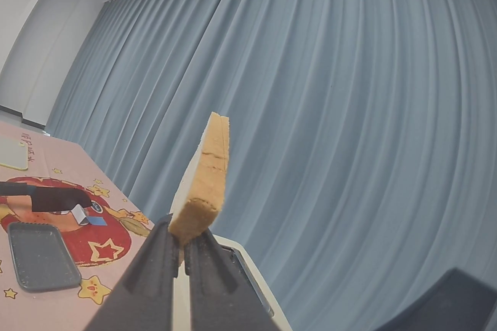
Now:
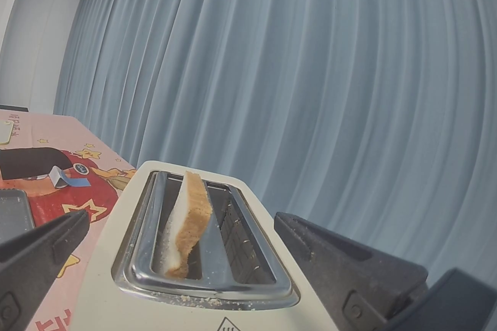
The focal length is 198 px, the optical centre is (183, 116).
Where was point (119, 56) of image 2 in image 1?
[126, 89]
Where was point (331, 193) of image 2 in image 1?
[305, 249]
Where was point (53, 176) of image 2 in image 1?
[77, 213]
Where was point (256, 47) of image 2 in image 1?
[257, 111]
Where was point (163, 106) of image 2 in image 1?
[163, 148]
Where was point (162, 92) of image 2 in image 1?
[164, 134]
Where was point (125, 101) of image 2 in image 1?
[125, 133]
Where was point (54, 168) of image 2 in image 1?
[77, 206]
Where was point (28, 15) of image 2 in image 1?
[43, 23]
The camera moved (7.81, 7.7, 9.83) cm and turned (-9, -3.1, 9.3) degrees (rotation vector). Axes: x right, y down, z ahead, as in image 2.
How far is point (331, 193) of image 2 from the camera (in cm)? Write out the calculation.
Same point in image 1: (305, 249)
Lens distortion: too large to triangulate
Depth ≈ 59.2 cm
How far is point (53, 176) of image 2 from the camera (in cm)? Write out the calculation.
Same point in image 1: (77, 213)
Lens distortion: too large to triangulate
Depth ≈ 36.8 cm
